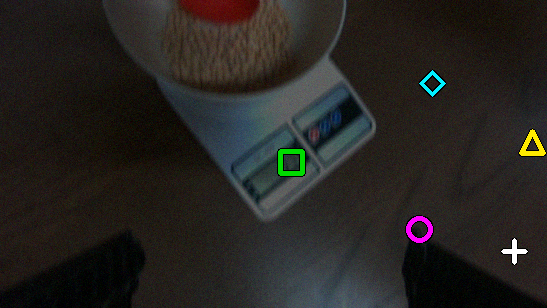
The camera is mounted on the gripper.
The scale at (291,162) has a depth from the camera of 0.262 m.
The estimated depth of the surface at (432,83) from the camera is 0.317 m.
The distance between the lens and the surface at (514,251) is 0.295 m.
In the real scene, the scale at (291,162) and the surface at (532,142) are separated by 0.293 m, point to point.
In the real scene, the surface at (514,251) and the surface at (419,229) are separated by 0.112 m, point to point.
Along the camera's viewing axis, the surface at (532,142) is 0.321 m out.
